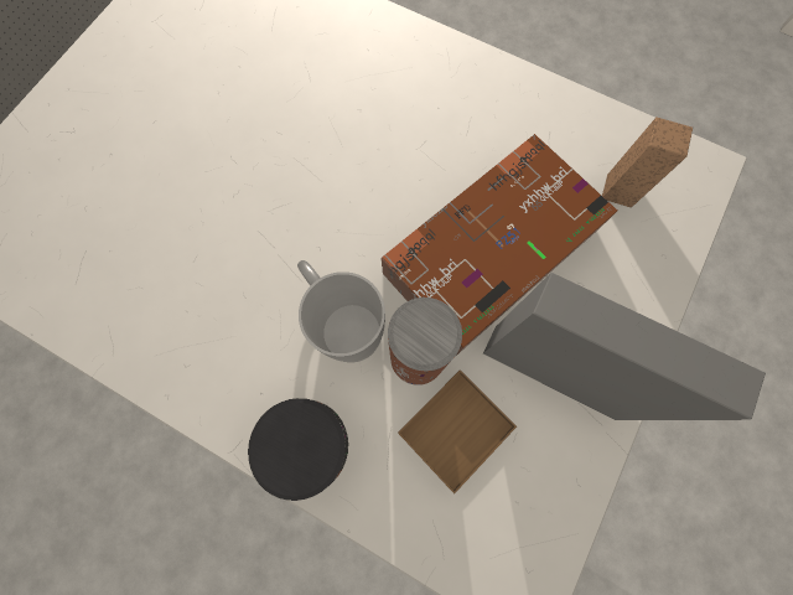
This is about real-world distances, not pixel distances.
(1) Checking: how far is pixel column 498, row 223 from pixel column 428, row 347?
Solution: 17.4 centimetres.
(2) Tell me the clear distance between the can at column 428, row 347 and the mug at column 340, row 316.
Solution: 0.7 centimetres.
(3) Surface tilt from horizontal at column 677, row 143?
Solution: 0 deg.
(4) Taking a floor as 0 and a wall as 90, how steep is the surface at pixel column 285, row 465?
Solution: 0 deg.
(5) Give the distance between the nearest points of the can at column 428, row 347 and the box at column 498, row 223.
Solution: 0.4 centimetres.
